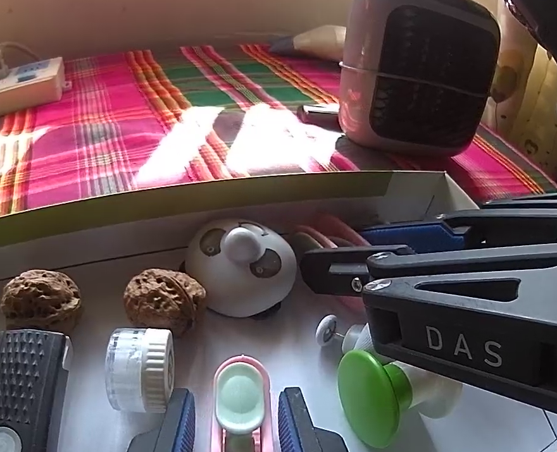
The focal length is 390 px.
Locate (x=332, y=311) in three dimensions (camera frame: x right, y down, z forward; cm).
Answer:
(2.3, 3.5, 16.0)

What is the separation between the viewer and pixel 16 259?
0.460 feet

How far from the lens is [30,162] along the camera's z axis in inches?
8.64

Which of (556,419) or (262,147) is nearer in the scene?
(556,419)

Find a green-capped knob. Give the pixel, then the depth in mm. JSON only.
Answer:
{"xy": [369, 402], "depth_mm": 109}

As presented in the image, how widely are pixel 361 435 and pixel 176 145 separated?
206mm

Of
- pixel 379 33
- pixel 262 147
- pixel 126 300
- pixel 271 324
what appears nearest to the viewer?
pixel 126 300

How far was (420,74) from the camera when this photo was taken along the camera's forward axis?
239 millimetres

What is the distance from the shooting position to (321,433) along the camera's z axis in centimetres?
8.9

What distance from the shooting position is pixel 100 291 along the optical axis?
14.8cm

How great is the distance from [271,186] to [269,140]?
10.9 centimetres

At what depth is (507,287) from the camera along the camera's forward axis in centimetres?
7.4

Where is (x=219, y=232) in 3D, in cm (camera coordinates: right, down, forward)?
(-2.4, 0.2, 15.5)

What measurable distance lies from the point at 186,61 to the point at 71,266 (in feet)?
1.054

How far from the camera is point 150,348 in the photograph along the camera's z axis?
0.105m

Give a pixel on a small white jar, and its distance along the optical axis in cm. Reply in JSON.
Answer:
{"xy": [139, 370], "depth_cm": 10.0}

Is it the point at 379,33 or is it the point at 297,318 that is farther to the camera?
the point at 379,33

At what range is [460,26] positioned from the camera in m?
0.220

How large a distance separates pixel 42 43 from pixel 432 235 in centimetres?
48.2

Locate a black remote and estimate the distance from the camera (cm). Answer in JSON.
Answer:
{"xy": [14, 414], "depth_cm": 8.3}

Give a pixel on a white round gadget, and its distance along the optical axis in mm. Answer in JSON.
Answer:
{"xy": [240, 268], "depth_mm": 146}
